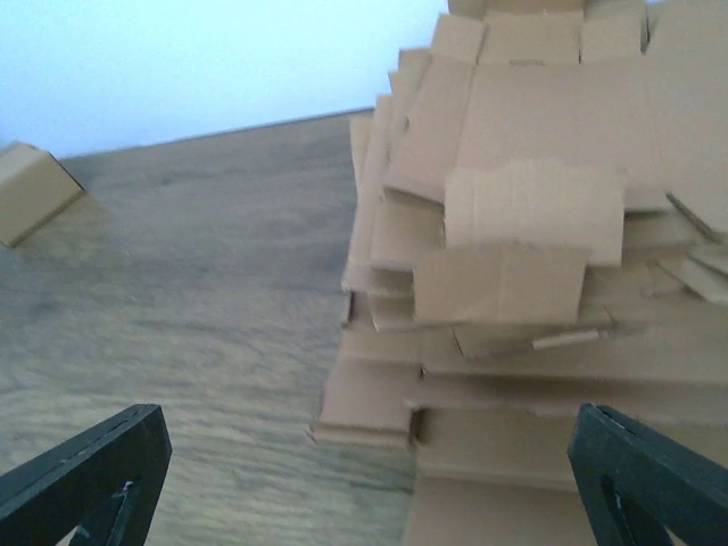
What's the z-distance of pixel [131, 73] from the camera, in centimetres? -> It's 57.1 cm away.
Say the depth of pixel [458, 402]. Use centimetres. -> Maybe 20.7 cm.
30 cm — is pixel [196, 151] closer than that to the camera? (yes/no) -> no
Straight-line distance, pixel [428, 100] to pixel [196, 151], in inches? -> My estimate is 12.9 in.
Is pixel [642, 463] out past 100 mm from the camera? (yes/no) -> no
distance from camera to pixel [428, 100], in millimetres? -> Roughly 381 mm.
